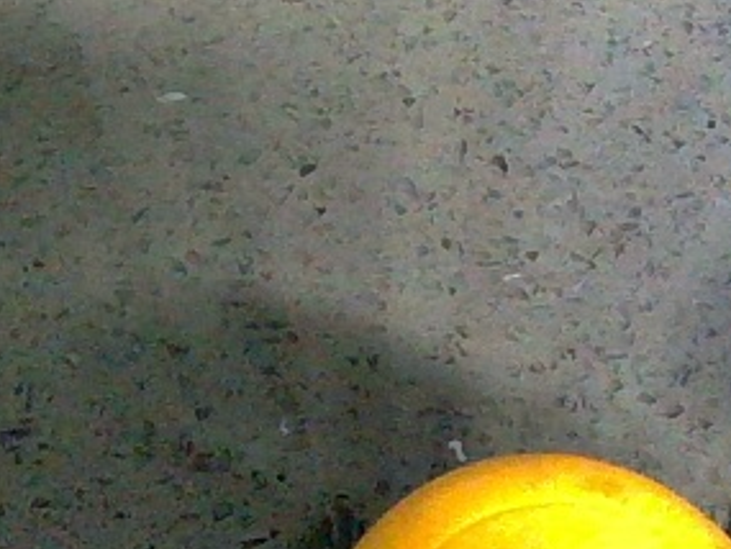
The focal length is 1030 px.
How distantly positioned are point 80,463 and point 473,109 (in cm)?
9.1

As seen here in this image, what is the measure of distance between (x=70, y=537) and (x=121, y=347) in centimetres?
3.1

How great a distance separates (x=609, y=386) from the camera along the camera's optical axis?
15.7cm

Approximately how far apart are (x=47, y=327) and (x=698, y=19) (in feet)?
0.440

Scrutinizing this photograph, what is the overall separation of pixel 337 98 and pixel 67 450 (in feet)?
0.259

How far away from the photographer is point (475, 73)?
7.61 inches

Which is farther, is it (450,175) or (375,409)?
(450,175)

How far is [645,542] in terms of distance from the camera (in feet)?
0.249

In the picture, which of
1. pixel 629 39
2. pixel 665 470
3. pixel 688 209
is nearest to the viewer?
pixel 665 470

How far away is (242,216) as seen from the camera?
177mm

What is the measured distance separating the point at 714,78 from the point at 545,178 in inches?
1.63

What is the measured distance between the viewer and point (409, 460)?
15.2cm

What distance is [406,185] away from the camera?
17.9 cm

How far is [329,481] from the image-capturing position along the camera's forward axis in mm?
151

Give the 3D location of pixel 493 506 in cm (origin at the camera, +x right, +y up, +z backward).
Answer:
(1.0, -1.8, -7.8)

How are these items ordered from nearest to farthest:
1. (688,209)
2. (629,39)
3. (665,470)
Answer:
(665,470) → (688,209) → (629,39)

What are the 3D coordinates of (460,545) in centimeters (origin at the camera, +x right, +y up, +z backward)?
(0.7, -2.0, -7.6)

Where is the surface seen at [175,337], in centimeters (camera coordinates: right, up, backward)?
(-3.0, -1.0, -16.6)

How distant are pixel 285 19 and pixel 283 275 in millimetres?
60

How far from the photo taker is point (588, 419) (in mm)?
154

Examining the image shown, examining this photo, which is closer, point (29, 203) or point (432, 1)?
point (29, 203)

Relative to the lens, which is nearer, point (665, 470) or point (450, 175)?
point (665, 470)

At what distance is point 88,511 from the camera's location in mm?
151
